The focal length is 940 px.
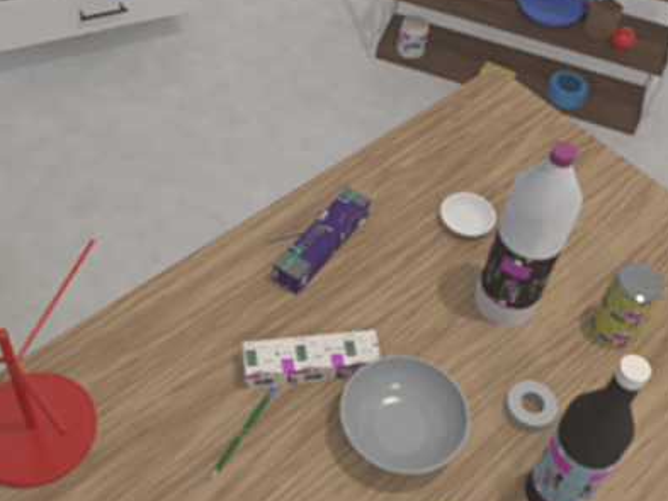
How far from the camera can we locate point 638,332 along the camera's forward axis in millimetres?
1282

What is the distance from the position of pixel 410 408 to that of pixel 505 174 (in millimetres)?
464

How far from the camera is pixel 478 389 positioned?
124.9 centimetres

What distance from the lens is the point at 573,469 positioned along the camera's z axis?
104.1 cm

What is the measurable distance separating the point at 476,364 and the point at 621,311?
0.204 metres

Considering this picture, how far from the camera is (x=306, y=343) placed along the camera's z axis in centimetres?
122.6

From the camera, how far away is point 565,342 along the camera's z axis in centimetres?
130.7

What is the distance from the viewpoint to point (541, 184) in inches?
44.12

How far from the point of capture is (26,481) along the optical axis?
1.106 meters

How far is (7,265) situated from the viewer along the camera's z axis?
7.375 ft

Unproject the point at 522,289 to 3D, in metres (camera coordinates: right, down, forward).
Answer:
(0.252, 0.052, 1.246)

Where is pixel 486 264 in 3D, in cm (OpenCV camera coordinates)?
(20.9, 1.9, 127.5)

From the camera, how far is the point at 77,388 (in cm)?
118.4

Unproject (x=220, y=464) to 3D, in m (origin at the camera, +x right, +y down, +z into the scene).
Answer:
(-0.137, 0.258, 1.144)
